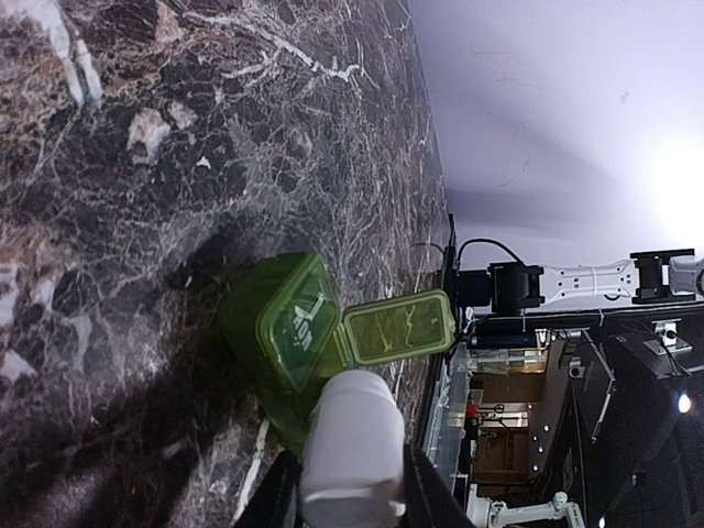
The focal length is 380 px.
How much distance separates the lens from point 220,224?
11.2cm

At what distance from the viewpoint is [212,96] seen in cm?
10.7

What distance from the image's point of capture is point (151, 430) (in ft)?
0.261

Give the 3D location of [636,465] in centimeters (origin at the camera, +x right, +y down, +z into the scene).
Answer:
(347.6, 236.6, 307.4)

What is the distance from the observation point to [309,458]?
0.082m

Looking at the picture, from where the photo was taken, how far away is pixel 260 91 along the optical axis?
132 mm

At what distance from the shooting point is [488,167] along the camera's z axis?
0.702 metres

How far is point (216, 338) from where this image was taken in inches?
4.19

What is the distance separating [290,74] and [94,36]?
0.336 ft

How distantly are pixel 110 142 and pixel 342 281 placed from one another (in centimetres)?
14.3

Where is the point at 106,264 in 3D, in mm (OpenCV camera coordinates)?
(-53, 0, 73)

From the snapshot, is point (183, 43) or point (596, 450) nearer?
point (183, 43)

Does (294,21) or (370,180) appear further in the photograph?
(370,180)

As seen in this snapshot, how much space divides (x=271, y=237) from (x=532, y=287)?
52.2cm

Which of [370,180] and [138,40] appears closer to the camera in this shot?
[138,40]

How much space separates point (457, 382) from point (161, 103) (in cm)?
71.1

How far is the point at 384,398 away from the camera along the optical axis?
0.103m
